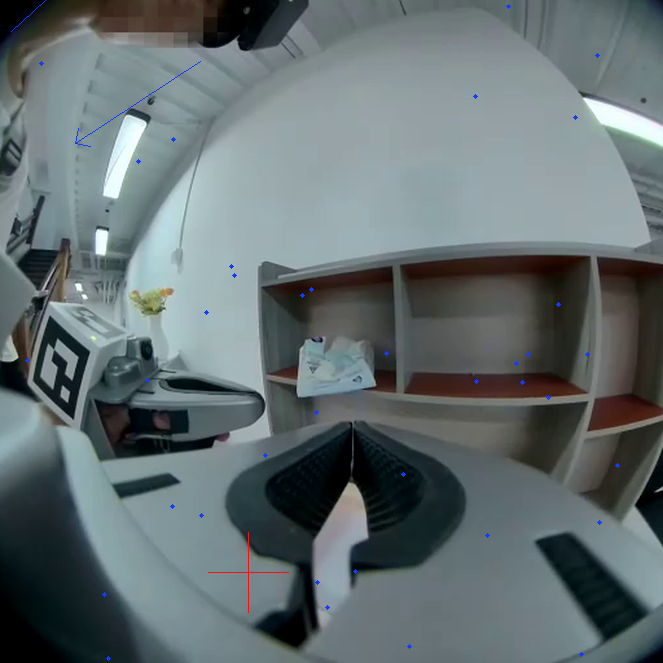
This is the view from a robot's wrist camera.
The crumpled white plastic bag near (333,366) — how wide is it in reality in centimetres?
Probably around 13.1 cm.
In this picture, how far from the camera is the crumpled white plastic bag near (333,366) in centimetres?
Its depth is about 34.1 cm.
